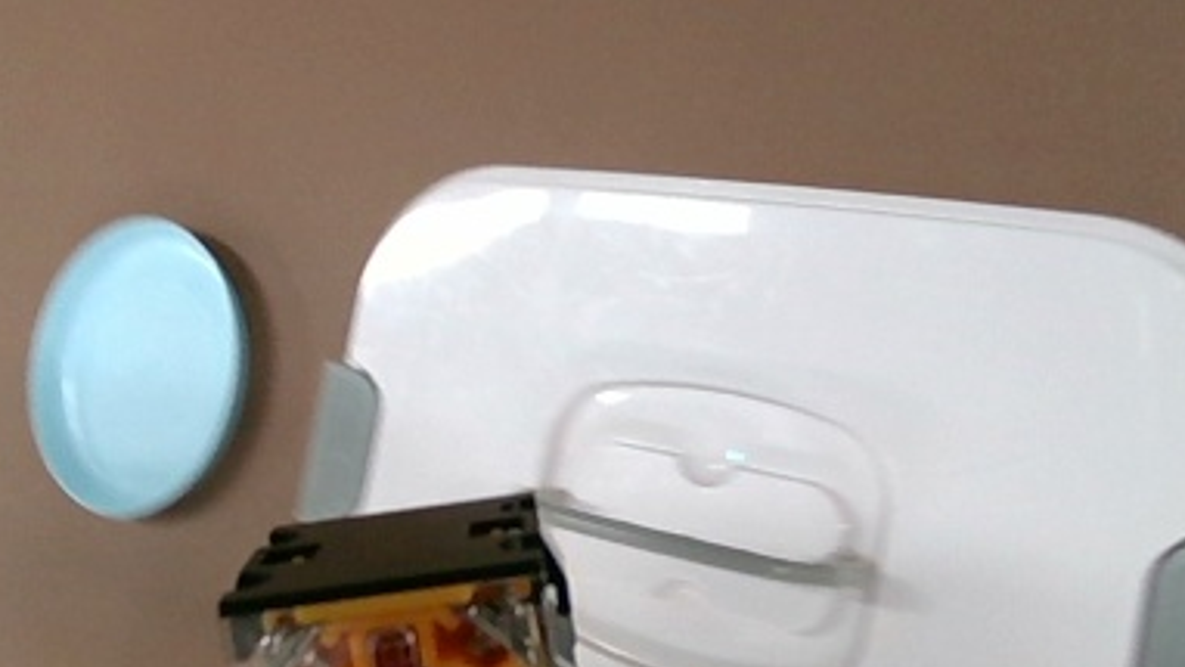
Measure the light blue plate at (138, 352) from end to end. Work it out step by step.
Actual size ~ 18.3 cm
Opposite edges: (138, 218), (138, 516)
Size in pixels = 516 - 218 = 298 px
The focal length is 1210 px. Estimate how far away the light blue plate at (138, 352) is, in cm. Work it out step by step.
Distance from the camera = focal length * actual size / size in pixels = 1210 * 18.3 / 298 = 74.3 cm
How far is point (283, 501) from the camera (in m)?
0.683
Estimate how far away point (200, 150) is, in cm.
75.5
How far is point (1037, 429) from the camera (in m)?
0.350
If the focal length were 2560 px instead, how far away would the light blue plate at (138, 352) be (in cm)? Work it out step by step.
Distance from the camera = focal length * actual size / size in pixels = 2560 * 18.3 / 298 = 157.2 cm
